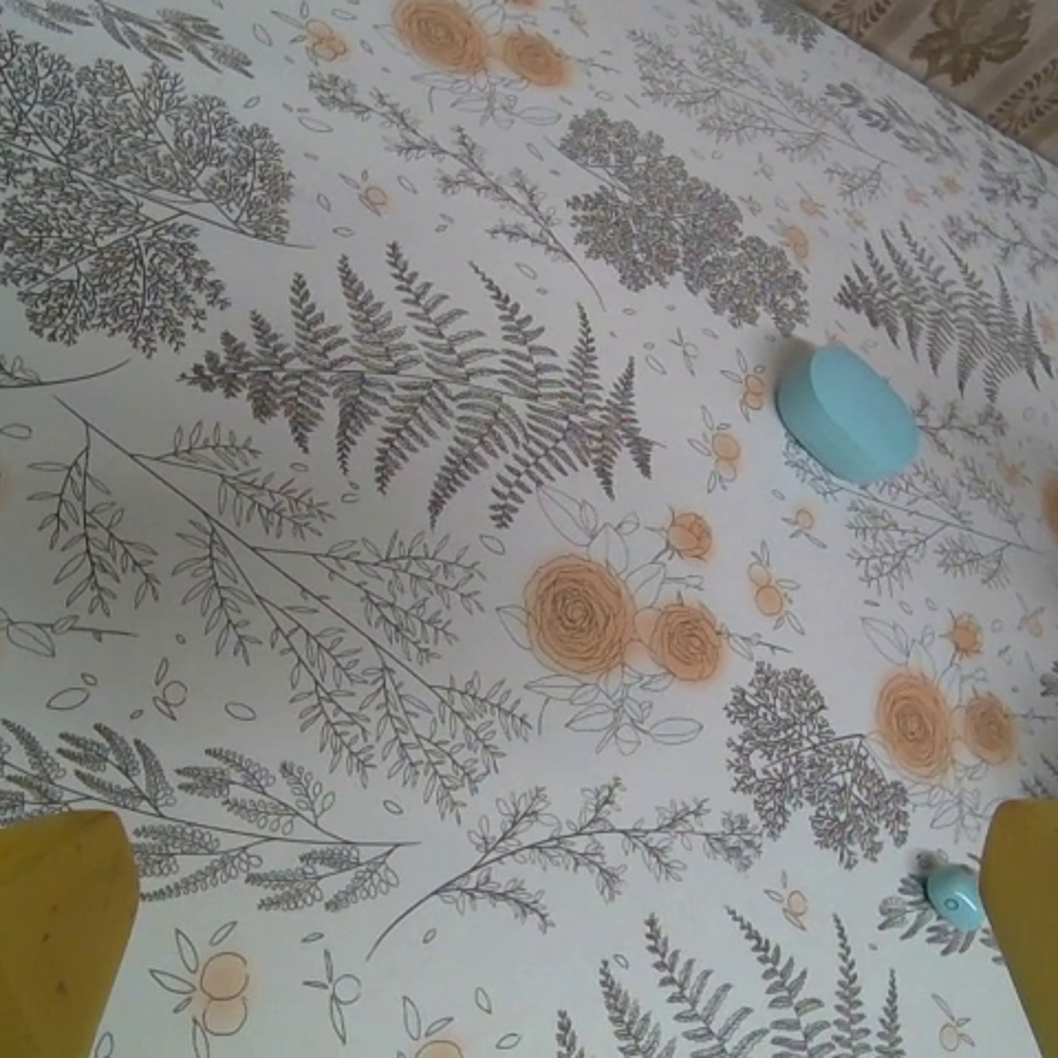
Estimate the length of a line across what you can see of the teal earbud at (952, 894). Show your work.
True size ≈ 2.3 cm
Opposite edges: (946, 865), (960, 932)
Size in the image = √((960 − 946)² + (932 − 865)²) = 68 px
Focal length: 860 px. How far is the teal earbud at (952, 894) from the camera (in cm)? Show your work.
Distance from the camera = focal length × true size ÷ size in the image = 860 × 2.3 ÷ 68 = 29.1 cm
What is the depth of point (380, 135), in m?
0.308
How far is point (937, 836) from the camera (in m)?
0.313
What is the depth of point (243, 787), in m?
0.215
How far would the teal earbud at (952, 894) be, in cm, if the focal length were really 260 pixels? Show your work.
Distance from the camera = focal length × true size ÷ size in the image = 260 × 2.3 ÷ 68 = 8.8 cm
